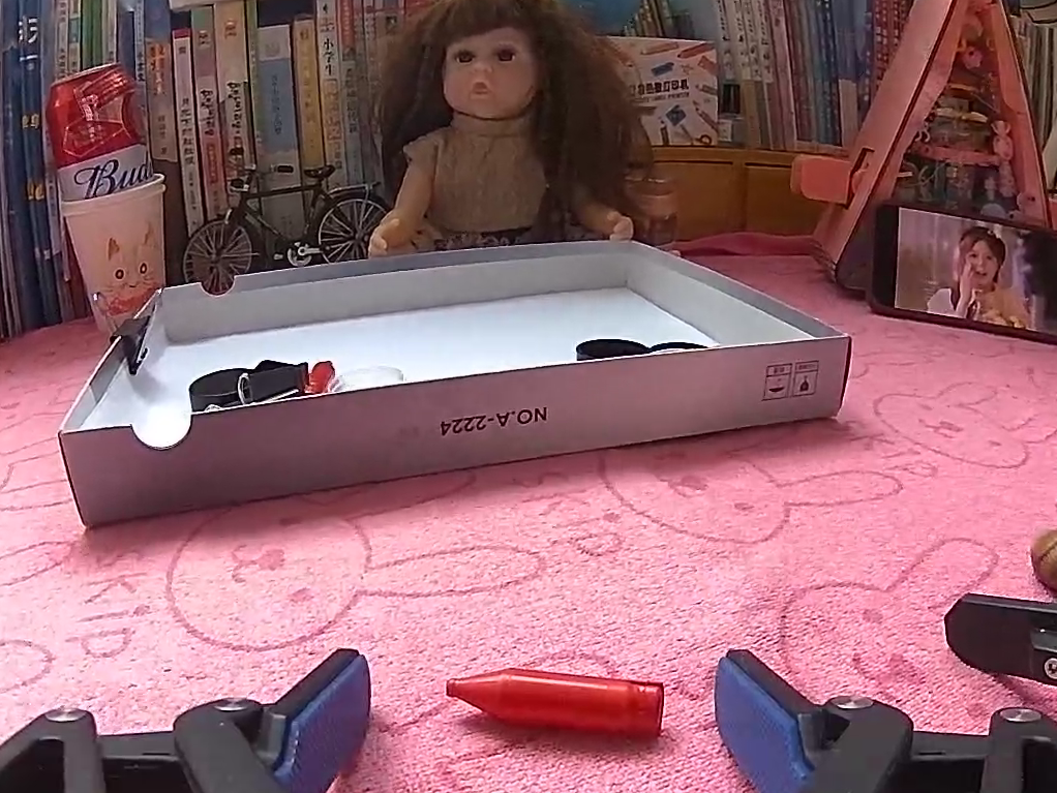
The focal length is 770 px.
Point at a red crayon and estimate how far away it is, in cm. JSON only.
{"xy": [559, 704], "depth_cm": 15.5}
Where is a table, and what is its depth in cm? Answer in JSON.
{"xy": [657, 554], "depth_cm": 21.9}
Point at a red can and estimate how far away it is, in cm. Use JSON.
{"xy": [100, 141], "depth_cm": 39.6}
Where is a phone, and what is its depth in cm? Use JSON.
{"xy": [979, 272], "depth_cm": 44.9}
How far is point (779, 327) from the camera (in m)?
0.344
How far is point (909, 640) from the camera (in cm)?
18.5
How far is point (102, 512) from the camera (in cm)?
22.9
